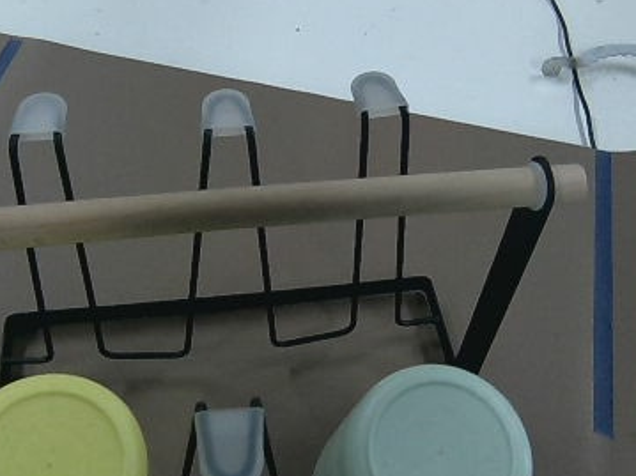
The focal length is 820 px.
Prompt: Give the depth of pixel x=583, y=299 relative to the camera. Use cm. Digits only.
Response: 47.0

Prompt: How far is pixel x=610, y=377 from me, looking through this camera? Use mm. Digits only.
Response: 444

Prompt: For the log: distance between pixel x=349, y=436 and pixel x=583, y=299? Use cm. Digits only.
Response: 25.5

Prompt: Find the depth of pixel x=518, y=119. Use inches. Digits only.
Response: 27.4

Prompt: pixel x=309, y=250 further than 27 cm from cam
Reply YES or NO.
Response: YES

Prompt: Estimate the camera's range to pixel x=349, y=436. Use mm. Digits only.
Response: 259

